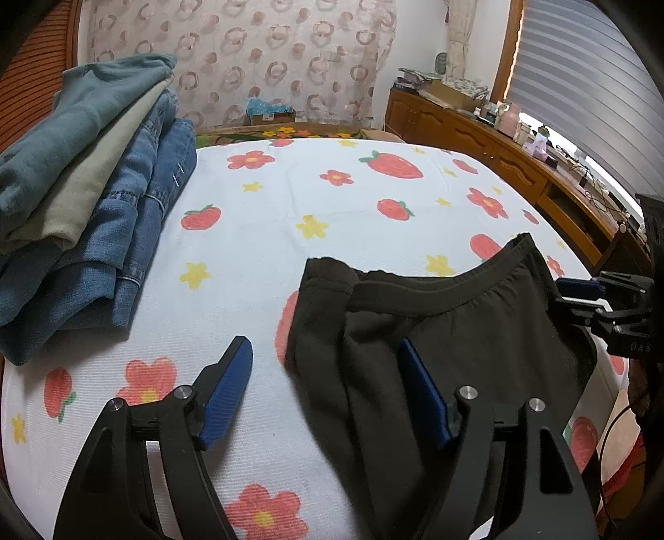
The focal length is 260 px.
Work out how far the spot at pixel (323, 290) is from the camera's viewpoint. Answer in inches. 4.7 in.
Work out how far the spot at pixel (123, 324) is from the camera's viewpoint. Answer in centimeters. 10.8 cm.
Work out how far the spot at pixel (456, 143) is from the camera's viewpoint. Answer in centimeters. 130.2 cm.
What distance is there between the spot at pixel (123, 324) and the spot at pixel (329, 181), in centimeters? 21.8 cm.
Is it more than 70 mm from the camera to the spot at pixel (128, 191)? Yes.
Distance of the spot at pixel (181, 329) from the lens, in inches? 4.9 in.
